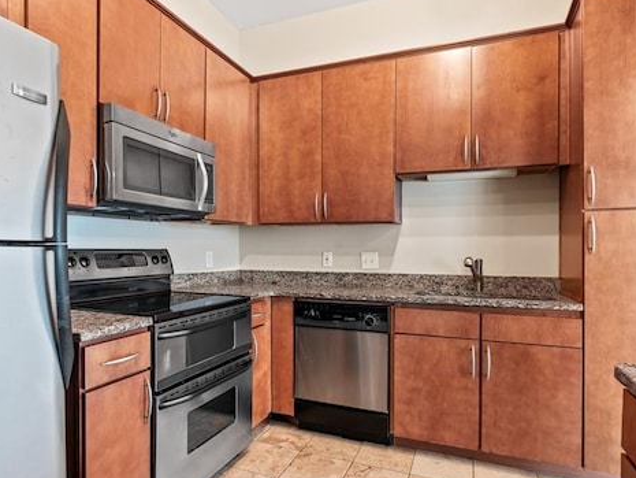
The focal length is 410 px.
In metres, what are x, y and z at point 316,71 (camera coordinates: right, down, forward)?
(-0.01, -1.11, 2.83)

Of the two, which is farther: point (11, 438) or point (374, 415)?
point (374, 415)

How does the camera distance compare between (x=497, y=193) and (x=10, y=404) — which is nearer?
(x=10, y=404)

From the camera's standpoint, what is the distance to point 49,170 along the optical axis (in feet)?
3.79

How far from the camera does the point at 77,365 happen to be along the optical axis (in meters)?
1.27

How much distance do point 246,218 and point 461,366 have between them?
5.44 ft

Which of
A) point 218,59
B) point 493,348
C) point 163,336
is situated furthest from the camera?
point 218,59

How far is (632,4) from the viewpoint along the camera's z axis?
1985 mm

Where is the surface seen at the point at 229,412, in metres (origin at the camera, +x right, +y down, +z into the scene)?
(-0.45, 0.88, 2.05)

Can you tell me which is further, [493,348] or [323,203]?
[323,203]

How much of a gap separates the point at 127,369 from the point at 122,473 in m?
0.37

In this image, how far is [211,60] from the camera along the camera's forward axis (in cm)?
252

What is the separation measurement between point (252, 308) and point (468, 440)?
1375 mm

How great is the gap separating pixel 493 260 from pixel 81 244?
237 cm

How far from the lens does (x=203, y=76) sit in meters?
2.44

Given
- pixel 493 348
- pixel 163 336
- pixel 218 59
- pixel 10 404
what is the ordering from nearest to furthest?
1. pixel 10 404
2. pixel 163 336
3. pixel 493 348
4. pixel 218 59

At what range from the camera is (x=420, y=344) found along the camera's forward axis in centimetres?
229

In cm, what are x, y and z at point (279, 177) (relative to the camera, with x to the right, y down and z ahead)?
(-27, -43, 292)

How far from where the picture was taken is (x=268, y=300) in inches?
101

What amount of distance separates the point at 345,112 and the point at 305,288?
1216mm

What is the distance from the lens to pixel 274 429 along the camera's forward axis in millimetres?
2583

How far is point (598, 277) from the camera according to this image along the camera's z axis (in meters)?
2.01

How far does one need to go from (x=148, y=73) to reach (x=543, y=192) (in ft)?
7.62
